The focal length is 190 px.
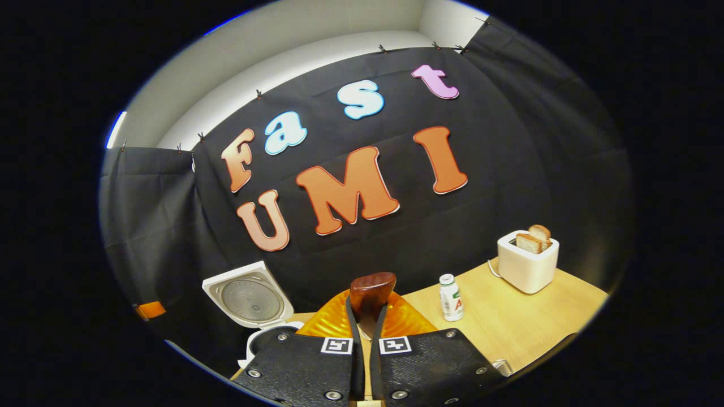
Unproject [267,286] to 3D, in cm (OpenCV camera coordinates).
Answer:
(-27.3, 25.5, 41.9)

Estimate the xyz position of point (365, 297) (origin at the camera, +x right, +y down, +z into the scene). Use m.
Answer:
(0.001, 0.065, 0.102)

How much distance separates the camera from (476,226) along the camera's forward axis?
67.5 cm

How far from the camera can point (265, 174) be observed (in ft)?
2.558

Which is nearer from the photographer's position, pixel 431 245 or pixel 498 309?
pixel 498 309

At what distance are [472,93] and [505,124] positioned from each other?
0.238 meters

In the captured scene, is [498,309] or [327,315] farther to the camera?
[498,309]

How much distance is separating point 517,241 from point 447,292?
28.5 cm

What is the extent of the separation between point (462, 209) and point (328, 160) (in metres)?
0.610

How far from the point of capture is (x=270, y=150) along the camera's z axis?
0.764 metres

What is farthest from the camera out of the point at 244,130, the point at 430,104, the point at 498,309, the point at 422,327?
the point at 244,130

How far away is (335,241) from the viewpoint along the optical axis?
765 mm

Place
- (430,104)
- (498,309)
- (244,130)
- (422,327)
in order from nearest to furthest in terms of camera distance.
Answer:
(422,327) → (498,309) → (430,104) → (244,130)

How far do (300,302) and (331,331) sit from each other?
99.6cm

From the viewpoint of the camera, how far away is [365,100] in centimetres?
68.0

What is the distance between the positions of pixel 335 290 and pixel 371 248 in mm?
319

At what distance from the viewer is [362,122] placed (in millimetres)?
693

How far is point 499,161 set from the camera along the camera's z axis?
625 millimetres

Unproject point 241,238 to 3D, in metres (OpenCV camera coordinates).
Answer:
(-0.691, 0.199, 0.848)

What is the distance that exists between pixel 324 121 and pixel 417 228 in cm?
66.2

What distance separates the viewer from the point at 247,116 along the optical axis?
30.11 inches

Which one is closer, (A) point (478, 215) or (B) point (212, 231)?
(A) point (478, 215)

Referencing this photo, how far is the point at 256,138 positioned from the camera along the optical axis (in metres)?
0.768
